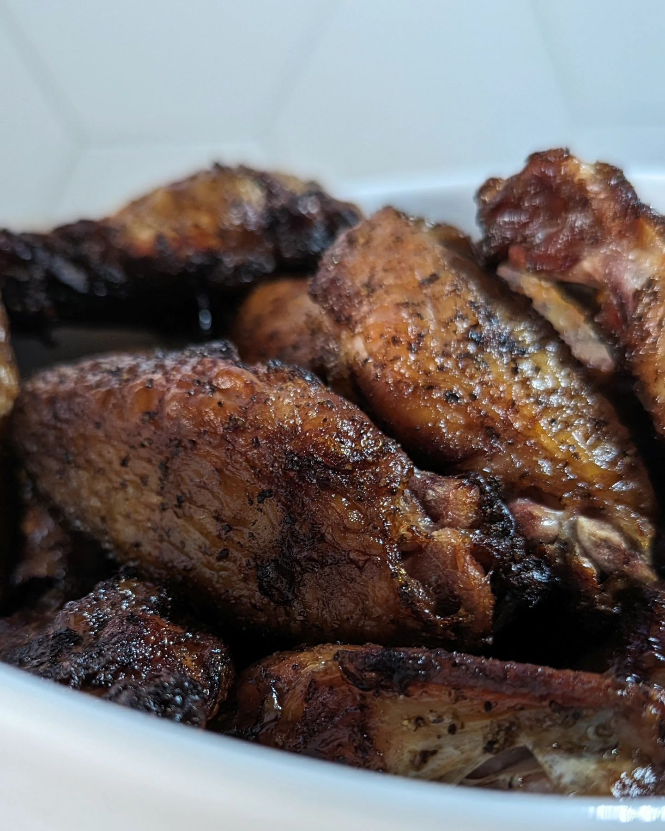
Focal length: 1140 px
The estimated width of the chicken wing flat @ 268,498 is 4 centimetres.
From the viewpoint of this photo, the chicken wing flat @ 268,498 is 17 centimetres away.
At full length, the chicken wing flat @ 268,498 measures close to 8 centimetres.
